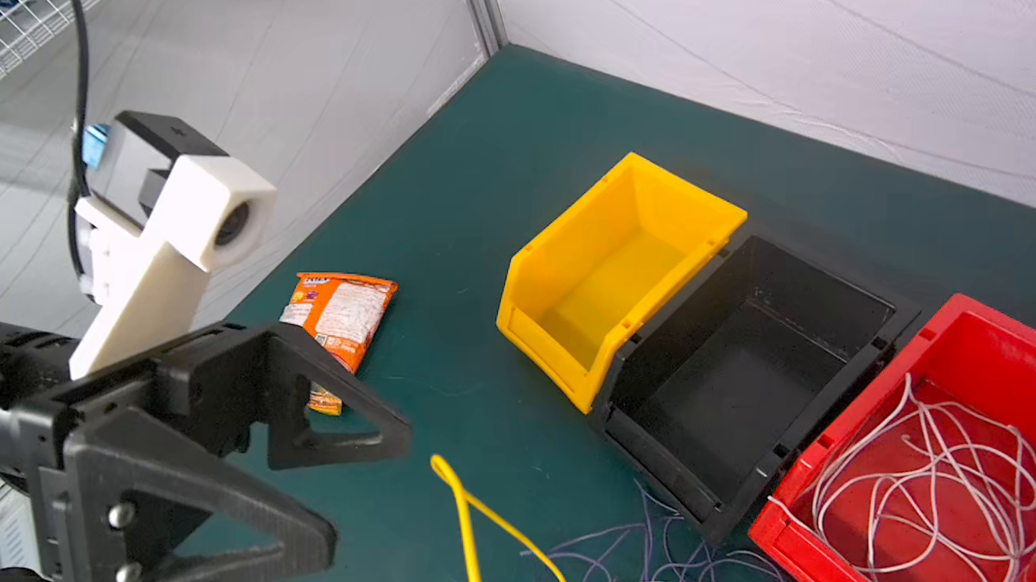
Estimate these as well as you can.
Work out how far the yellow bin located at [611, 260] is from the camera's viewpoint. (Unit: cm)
50.1 cm.
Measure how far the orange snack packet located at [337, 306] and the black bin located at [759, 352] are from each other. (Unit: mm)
408 mm.
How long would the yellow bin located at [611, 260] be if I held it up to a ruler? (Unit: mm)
182 mm.
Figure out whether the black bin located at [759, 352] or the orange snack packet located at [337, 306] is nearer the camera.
The black bin.
